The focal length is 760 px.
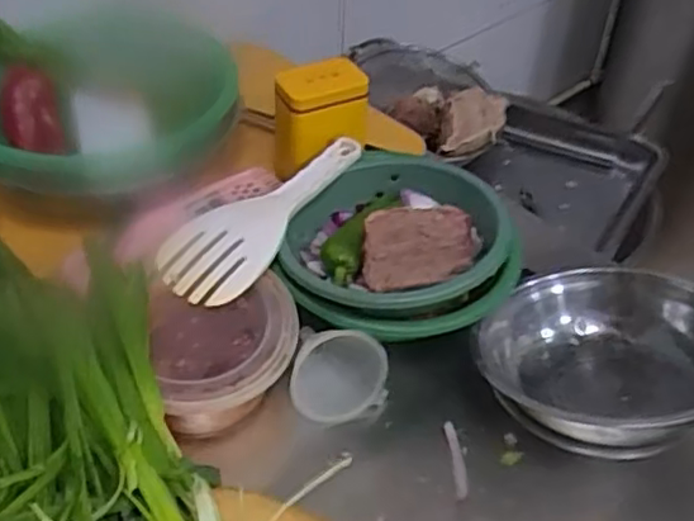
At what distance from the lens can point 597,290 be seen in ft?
2.324

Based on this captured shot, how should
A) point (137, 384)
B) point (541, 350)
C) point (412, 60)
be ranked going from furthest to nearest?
point (412, 60)
point (541, 350)
point (137, 384)

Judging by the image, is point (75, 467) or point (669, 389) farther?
point (669, 389)

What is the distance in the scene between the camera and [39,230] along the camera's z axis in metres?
0.756

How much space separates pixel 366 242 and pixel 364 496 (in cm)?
20.6

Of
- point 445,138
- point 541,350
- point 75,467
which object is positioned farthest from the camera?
point 445,138

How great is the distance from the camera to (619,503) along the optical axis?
63.9cm

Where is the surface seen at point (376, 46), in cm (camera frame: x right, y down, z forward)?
(4.7, -34.7, 122.9)

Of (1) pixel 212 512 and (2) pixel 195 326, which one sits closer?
(1) pixel 212 512

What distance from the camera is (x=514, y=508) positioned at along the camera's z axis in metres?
0.634

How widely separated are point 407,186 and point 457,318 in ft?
0.531

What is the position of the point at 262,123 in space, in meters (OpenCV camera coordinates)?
(-0.106, -0.172, 0.944)

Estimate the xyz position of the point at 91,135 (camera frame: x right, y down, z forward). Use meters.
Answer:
(-0.264, -0.129, 0.758)

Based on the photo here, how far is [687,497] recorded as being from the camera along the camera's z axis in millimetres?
643

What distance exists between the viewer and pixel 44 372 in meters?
0.532

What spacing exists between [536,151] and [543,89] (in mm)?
733

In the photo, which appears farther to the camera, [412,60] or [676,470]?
[412,60]

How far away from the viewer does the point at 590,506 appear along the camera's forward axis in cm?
63.9

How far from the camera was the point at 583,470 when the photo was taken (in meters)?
0.663

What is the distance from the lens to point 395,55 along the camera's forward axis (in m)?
1.233

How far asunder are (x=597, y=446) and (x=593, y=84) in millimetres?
1496

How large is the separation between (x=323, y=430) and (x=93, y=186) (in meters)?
0.310

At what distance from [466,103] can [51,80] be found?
618mm
